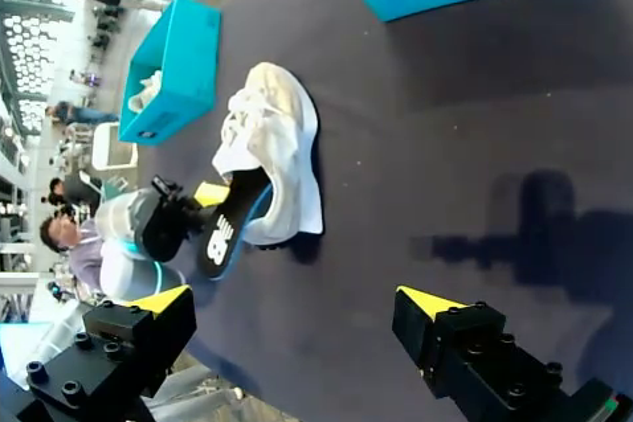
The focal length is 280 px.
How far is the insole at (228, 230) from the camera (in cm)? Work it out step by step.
Physical span ≈ 14.4 cm
Edges: (205, 273), (261, 169)
Apparent span = sqrt((261 - 205)^2 + (273 - 169)^2) = 118 px
Depth = focal length * physical span / apparent span = 280 * 14.4 / 118 = 34.2 cm
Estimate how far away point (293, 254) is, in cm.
42.2
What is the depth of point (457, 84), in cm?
26.8
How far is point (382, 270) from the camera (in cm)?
32.5
